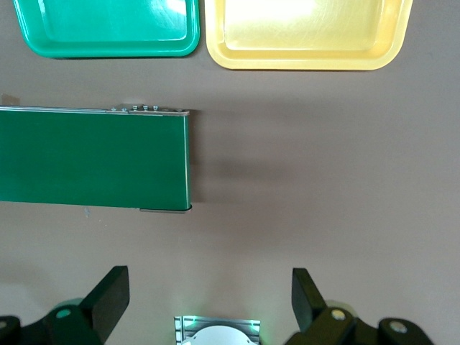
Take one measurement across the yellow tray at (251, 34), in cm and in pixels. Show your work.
Real size: about 26.6 cm
Opposite edges: (206, 34), (404, 34)
Apparent size = 404 - 206 = 198 px
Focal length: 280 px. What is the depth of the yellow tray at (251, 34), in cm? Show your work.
Depth = focal length * real size / apparent size = 280 * 26.6 / 198 = 37.6 cm
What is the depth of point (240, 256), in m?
0.56
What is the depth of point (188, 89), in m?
0.43
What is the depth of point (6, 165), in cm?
42.2
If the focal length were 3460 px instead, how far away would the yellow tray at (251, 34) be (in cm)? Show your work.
Depth = focal length * real size / apparent size = 3460 * 26.6 / 198 = 464.8 cm
